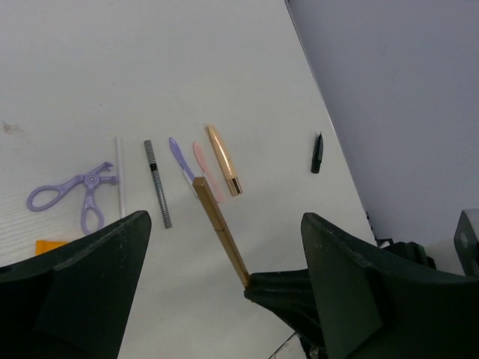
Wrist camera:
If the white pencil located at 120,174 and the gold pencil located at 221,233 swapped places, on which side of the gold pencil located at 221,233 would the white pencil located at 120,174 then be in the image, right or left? Right.
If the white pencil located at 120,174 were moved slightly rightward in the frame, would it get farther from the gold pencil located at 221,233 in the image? No.
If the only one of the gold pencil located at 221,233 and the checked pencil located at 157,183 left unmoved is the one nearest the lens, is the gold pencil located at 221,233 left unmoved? Yes.
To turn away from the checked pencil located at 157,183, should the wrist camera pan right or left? Right.
